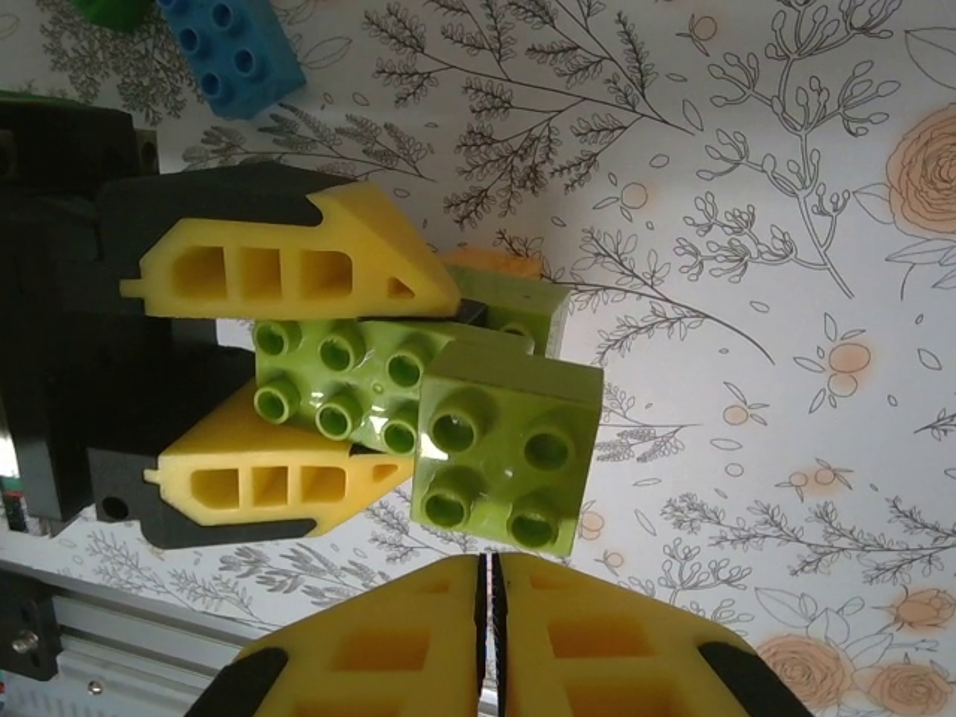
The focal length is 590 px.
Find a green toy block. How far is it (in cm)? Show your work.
Position in the image: (505, 426)
Endpoints: (483, 537), (520, 355)
Apparent size = √((520 − 483)² + (537 − 355)²) = 186 px
True size ≈ 3.4 cm
Distance from the camera = focal length × true size ÷ apparent size = 590 × 3.4 ÷ 186 = 10.8 cm
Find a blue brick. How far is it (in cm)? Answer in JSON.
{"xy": [233, 44], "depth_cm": 20.1}
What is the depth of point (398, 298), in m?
0.12
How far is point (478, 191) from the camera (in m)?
0.22
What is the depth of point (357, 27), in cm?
20.9
